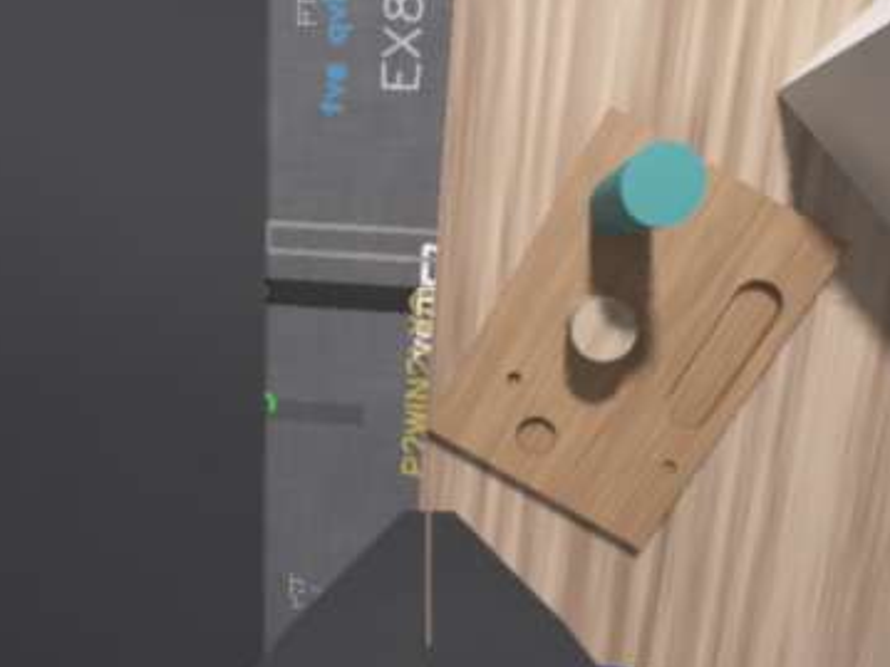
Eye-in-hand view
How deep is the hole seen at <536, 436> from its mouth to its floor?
0.5 cm
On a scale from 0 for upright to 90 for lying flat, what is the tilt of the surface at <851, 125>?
0°
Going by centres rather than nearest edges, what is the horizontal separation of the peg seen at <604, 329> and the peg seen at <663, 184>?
3.8 cm
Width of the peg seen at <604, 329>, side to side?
1.9 cm
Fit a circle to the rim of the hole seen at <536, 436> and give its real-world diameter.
1.4 cm
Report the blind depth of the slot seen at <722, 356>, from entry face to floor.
0.5 cm
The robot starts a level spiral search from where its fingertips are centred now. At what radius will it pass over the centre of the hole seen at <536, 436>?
2.8 cm
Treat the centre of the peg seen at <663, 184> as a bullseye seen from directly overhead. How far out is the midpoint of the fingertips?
8.5 cm
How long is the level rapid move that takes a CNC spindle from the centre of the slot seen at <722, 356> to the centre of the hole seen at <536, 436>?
6.7 cm
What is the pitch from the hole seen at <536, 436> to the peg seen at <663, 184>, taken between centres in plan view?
8.1 cm
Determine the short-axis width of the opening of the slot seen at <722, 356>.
1.7 cm
